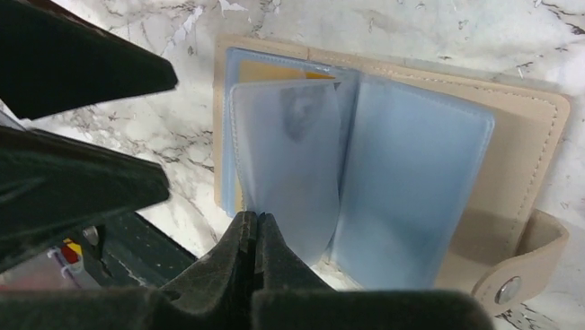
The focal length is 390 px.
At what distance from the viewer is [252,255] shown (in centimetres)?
10.1

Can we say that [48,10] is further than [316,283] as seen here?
Yes

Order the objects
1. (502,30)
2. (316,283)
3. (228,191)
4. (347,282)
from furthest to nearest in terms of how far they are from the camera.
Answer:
(228,191)
(347,282)
(502,30)
(316,283)

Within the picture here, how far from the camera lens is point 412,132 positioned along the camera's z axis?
14.4cm

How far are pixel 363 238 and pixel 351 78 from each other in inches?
2.71

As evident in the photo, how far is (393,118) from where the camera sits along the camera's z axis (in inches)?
5.85

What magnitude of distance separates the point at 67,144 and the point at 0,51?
0.07m

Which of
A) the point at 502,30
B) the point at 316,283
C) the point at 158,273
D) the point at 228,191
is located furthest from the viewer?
the point at 158,273

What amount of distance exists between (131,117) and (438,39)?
22.4 centimetres

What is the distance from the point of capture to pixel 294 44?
18.3 cm

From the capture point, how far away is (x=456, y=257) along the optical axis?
6.16 inches

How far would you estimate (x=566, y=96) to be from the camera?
126 millimetres

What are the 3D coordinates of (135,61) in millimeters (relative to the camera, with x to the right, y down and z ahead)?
(-65, -43, 157)

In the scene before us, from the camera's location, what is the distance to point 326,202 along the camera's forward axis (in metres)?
0.17

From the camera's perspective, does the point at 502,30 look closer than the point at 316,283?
No

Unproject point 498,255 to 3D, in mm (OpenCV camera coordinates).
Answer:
(76, 33, 146)

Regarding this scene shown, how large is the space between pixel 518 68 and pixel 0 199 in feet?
0.55

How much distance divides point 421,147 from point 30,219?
0.13 meters

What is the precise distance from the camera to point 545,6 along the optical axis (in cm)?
12.5

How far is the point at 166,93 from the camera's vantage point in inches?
9.92

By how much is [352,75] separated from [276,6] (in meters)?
0.06

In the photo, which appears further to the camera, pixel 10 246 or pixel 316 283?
pixel 10 246

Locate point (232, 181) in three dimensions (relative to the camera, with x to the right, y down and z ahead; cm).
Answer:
(-3.5, 1.0, 22.6)
